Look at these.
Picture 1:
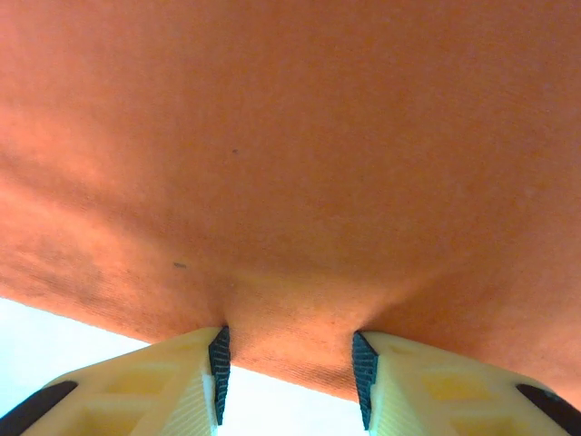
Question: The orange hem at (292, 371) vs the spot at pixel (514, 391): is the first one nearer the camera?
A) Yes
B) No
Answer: B

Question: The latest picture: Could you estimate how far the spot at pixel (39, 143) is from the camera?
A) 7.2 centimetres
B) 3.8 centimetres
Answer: A

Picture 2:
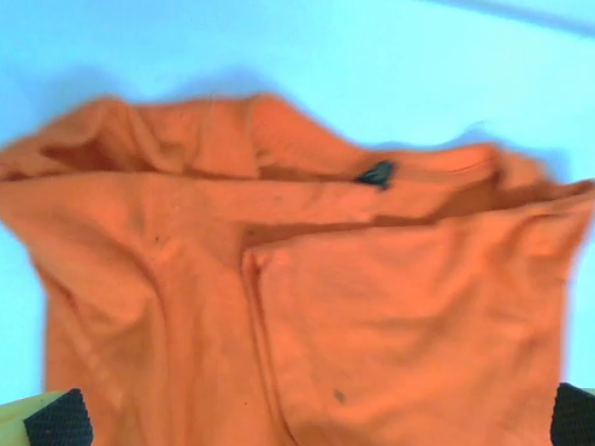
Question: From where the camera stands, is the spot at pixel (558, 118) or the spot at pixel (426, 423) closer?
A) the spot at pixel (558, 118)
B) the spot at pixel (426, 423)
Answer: B

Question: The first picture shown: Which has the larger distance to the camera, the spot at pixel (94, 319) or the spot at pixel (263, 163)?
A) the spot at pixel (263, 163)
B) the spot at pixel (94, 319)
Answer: B

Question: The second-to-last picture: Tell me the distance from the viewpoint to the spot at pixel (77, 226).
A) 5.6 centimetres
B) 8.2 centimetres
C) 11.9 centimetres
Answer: B

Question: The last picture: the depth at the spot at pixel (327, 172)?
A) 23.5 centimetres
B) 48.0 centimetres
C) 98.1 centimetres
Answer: A

